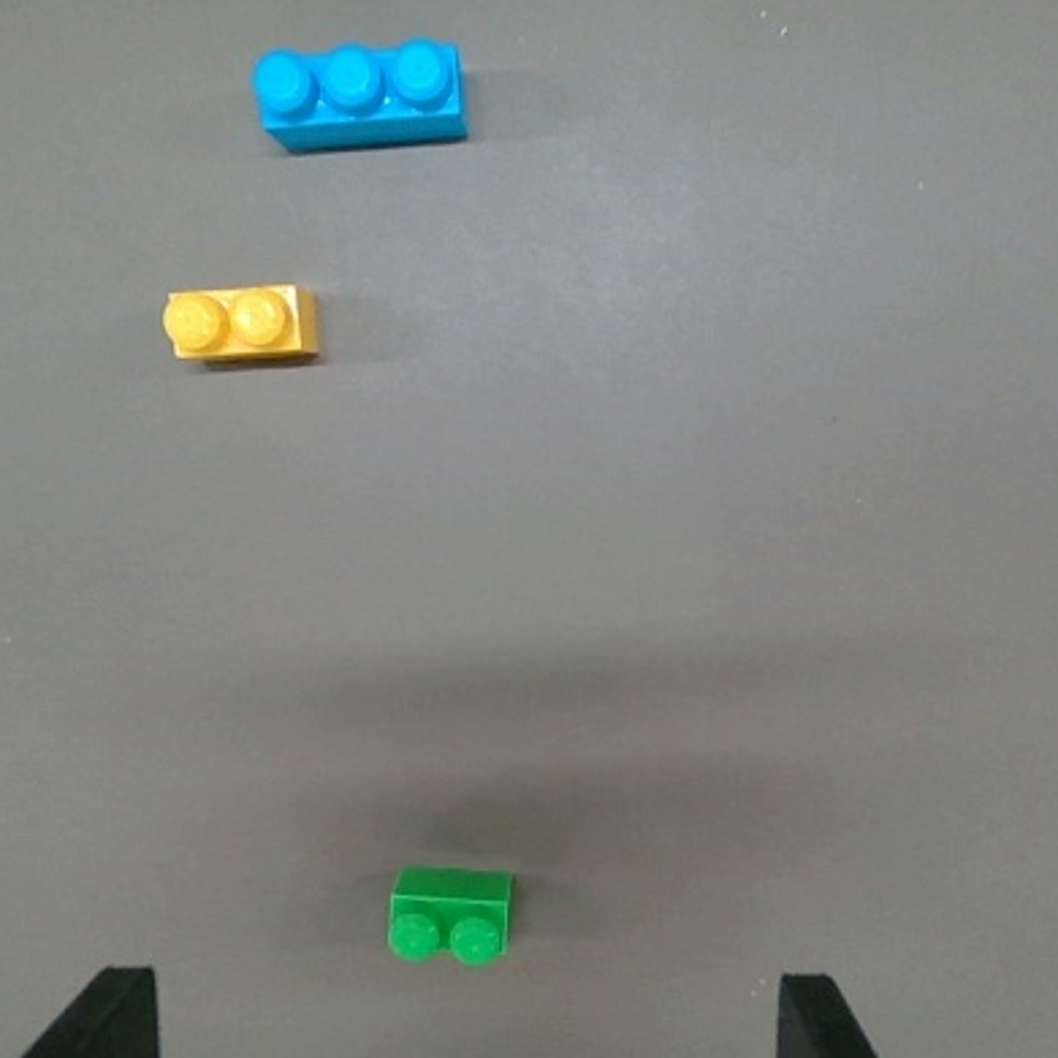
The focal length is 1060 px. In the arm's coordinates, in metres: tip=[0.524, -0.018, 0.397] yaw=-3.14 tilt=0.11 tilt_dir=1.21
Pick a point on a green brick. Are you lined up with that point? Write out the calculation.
Green brick: pixel (451, 918)
Where the gripper would land: (550, 570)
Offset right in the picture ≈ -0.053 m
Offset up in the picture ≈ -0.178 m
Picture right, in the arm's axes = (cos(yaw), sin(yaw)) = (cos(-3.14), sin(-3.14)) = (-1.000, -0.002)
Picture up, in the arm's axes = (-sin(yaw), cos(yaw)) = (0.002, -1.000)
Move = offset right × picture right + offset up × picture up = -0.053 × (-1.000, -0.002) + (-0.178) × (0.002, -1.000) = (0.053, 0.178) m
Goal = tip + move = (0.524, -0.018) + (0.053, 0.178) = (0.577, 0.160) m
Distance to move = √(0.053² + 0.178²) = 0.186 m
Lined up (within 0.02 m)? 0.186 ≥ 0.02, so no
